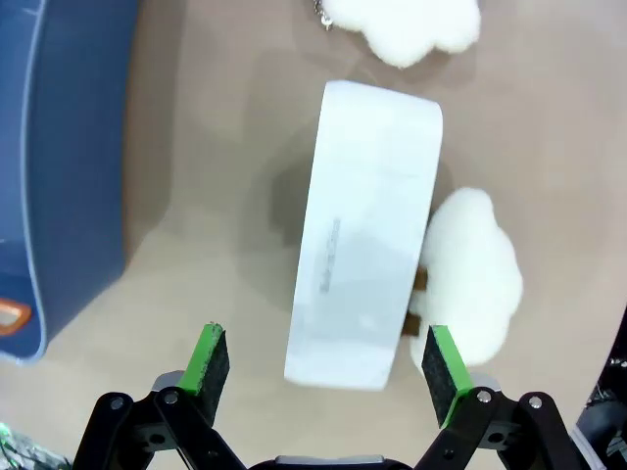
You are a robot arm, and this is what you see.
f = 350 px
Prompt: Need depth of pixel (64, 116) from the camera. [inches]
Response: The depth is 5.1 inches.

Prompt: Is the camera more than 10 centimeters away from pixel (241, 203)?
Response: Yep

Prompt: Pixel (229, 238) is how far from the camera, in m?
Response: Its depth is about 0.212 meters.

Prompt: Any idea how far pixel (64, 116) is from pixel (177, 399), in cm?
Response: Close to 13.5 centimeters.

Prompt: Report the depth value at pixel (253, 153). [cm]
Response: 19.9 centimeters from the camera.

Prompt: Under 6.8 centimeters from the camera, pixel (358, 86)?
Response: Nope

